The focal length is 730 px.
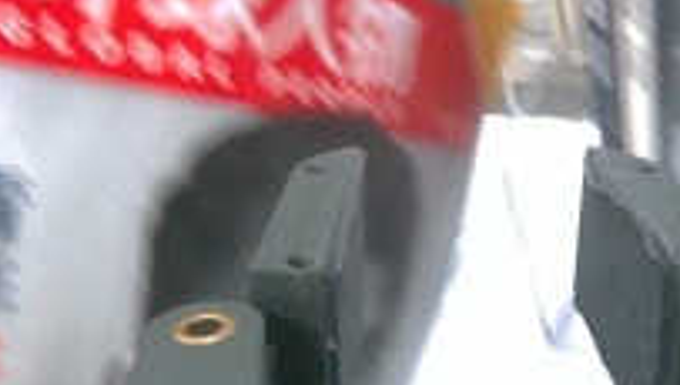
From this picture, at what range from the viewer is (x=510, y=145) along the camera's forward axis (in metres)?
0.502

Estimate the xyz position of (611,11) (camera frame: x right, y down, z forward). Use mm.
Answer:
(66, -44, 170)

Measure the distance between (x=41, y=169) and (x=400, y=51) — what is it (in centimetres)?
10.9

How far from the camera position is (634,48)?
172mm

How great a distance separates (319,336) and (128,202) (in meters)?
0.135

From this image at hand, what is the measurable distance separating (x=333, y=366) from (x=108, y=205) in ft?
0.437

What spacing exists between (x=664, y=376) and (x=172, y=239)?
0.152 meters

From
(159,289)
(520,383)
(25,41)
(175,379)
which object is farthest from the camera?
(520,383)

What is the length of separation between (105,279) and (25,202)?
1.11 inches

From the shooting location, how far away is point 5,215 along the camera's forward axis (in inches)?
7.21

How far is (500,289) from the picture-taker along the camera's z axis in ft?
1.288

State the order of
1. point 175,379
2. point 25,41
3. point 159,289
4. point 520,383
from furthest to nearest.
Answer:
point 520,383 → point 159,289 → point 25,41 → point 175,379

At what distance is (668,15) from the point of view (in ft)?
0.581

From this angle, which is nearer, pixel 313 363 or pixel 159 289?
pixel 313 363

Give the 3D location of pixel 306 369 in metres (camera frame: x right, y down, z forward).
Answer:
(-0.003, 0.018, 0.076)

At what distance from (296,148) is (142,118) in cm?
4.5

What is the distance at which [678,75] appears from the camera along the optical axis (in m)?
0.194

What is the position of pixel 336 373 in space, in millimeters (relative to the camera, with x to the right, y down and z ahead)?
(0, 19, 77)

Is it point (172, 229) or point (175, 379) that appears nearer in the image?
point (175, 379)

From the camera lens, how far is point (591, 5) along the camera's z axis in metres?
0.175

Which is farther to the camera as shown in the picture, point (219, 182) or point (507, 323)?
point (507, 323)

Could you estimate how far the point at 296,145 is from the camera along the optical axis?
0.219m

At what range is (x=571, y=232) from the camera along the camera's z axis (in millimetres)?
410
